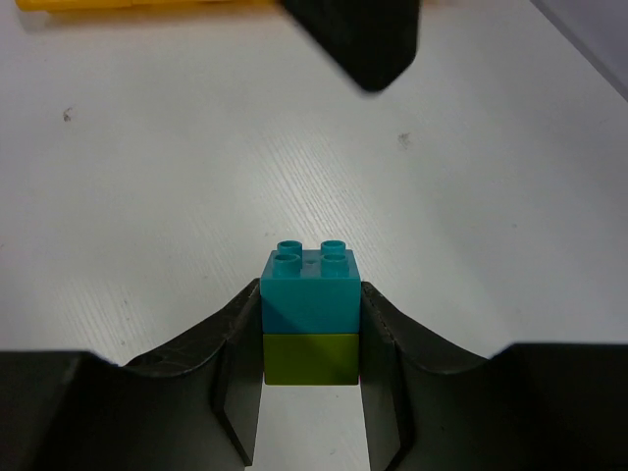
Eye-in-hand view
### What's the depth to the lime green brick at [311, 360]?
A: 7.2 centimeters
B: 22.6 centimeters
C: 40.2 centimeters
D: 12.7 centimeters
D

### What's the depth to point [357, 306]?
A: 7.1 centimeters
B: 12.2 centimeters
C: 21.1 centimeters
D: 36.5 centimeters
B

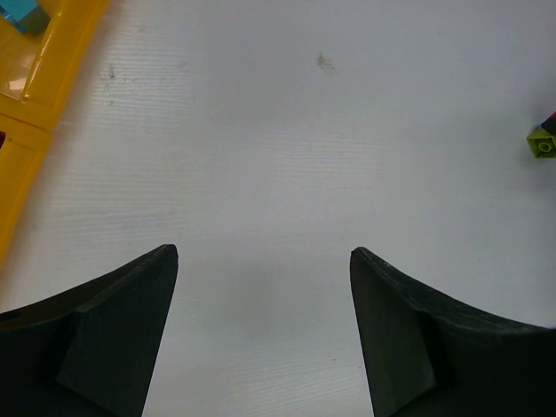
### What's the depth to the orange-yellow tray at [46, 75]?
A: 7.5 centimeters
B: 13.3 centimeters
C: 23.5 centimeters
C

### What's the depth to point [242, 271]?
A: 21.8 centimeters
B: 52.8 centimeters
C: 14.0 centimeters
D: 34.0 centimeters
D

